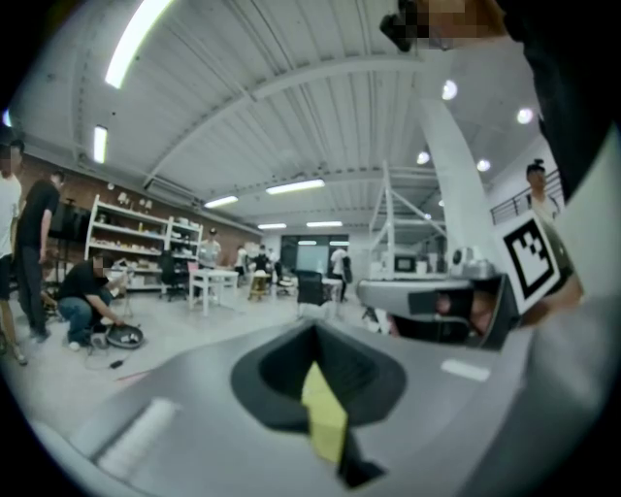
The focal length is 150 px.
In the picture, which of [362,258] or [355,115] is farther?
[362,258]

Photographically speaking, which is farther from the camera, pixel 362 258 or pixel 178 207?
pixel 362 258

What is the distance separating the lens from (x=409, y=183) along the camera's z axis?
114.8 cm

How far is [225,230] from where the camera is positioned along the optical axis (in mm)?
4914

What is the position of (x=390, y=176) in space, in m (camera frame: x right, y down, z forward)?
(0.678, -0.631, 1.086)

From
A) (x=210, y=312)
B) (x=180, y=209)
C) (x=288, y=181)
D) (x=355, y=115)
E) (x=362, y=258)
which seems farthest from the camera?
(x=362, y=258)

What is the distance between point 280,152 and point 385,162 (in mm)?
1799

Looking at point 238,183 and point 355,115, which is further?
point 238,183

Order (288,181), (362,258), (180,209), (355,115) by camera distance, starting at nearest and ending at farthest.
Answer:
1. (355,115)
2. (288,181)
3. (180,209)
4. (362,258)

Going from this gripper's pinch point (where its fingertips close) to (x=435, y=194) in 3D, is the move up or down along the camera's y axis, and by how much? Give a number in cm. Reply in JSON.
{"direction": "up", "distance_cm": 64.4}

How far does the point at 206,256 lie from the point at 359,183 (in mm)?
3728

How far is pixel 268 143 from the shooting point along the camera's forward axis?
194.5cm

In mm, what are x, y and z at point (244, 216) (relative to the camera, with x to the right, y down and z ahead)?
(-2701, -1325, 5513)

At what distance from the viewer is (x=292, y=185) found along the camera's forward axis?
8.491 feet

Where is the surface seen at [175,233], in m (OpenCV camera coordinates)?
(-3.630, -0.438, 3.068)

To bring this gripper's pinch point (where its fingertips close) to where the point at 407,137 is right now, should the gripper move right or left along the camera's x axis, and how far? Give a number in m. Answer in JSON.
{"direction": "right", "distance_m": 1.347}

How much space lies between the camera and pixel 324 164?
245.0 cm

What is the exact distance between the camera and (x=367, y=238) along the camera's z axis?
4.950 m

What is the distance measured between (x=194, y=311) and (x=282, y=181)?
323.0 centimetres

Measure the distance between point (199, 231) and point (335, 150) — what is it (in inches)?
160.95

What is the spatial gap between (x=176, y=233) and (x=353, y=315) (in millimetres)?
4911

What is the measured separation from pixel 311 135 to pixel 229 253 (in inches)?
190.89

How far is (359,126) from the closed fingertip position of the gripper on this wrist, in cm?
231.6

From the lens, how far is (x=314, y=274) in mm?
2356

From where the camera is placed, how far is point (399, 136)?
1.571 metres

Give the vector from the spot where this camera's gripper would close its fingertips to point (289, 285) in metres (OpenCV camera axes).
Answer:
(-0.655, 1.031, 4.182)

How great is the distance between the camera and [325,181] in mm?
2688
